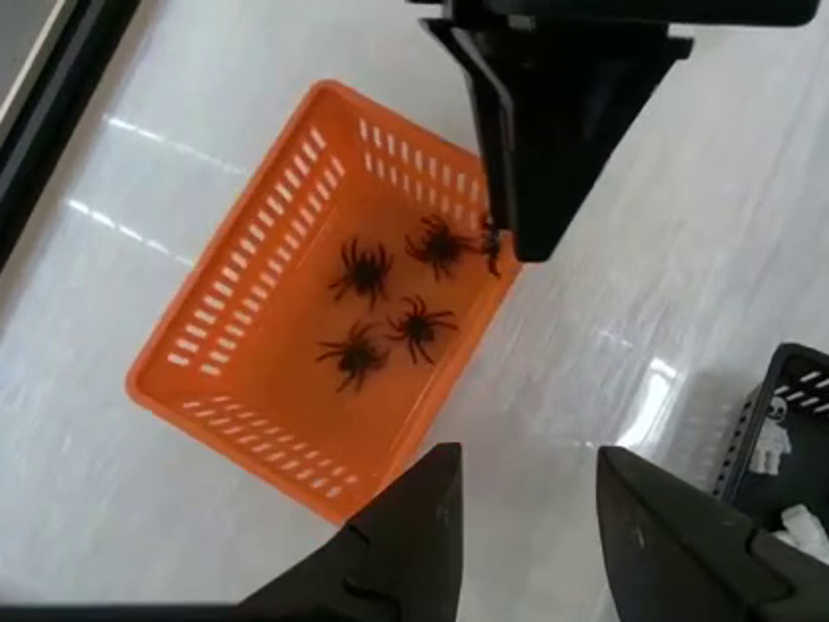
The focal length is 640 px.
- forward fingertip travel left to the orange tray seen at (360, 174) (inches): 9
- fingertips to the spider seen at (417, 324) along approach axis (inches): 8
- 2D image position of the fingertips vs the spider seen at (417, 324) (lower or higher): lower
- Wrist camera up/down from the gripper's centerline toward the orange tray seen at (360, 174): up
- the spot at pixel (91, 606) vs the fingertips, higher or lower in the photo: lower
